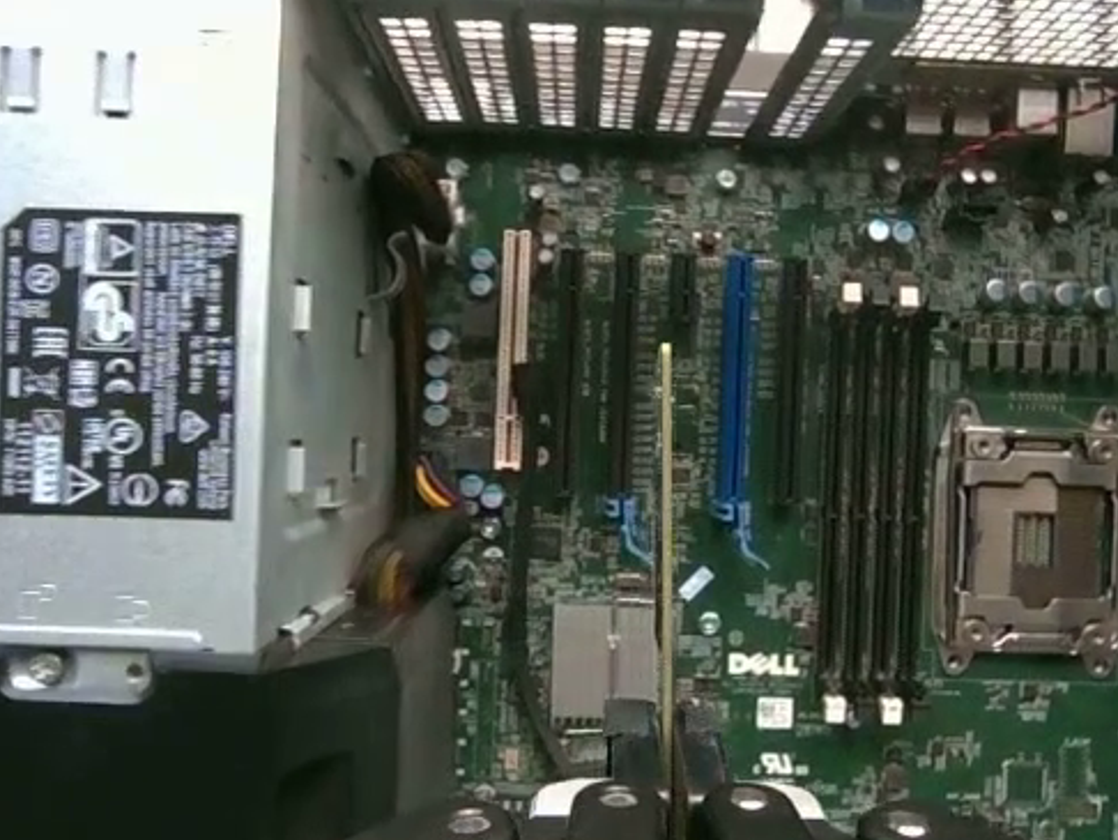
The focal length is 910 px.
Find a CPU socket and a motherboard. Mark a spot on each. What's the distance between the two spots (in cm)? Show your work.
CPU socket: pixel (1034, 505), depth ≈ 33.7 cm
Motherboard: pixel (948, 574), depth ≈ 33.2 cm
Difference in the image plane ≈ 4.2 cm
Depth difference = 33.7 − 33.2 = 0.5 cm
Distance = √(difference in the image plane² + depth difference²) = √(4.2² + 0.5²) = 4.2 cm
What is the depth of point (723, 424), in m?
0.329
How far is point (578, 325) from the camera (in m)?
0.332
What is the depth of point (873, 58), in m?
0.257
